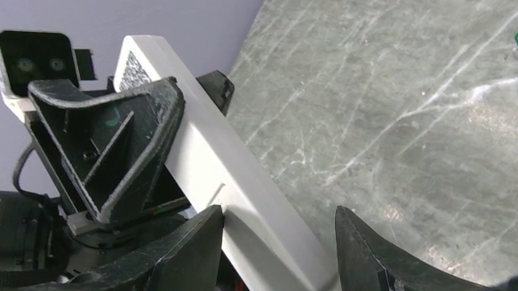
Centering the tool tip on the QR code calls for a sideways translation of 6.9 centimeters left.
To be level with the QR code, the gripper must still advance 5.9 centimeters.
